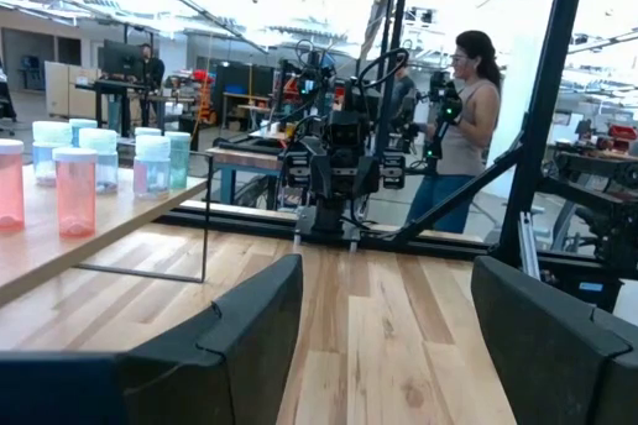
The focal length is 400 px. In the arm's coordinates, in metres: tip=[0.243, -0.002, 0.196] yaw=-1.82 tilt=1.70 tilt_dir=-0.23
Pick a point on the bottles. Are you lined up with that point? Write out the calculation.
Bottles: pixel (74, 192)
Spot straight below the gripper: below the picture
Offset right in the picture ≈ -0.211 m
Offset up in the picture ≈ 0.176 m
Picture right, in the arm's axes = (cos(yaw), sin(yaw)) = (cos(-1.82), sin(-1.82)) = (-0.247, -0.969)
Picture up, in the arm's axes = (-sin(yaw), cos(yaw)) = (0.969, -0.247)
Move = offset right × picture right + offset up × picture up = -0.211 × (-0.247, -0.969) + 0.176 × (0.969, -0.247) = (0.223, 0.161) m
Target = tip + move = (0.243, -0.002) + (0.223, 0.161) = (0.466, 0.159) m
Length of the move = √(0.223² + 0.161²) = 0.275 m
Lined up (within 0.02 m)? 0.275 ≥ 0.02, so no
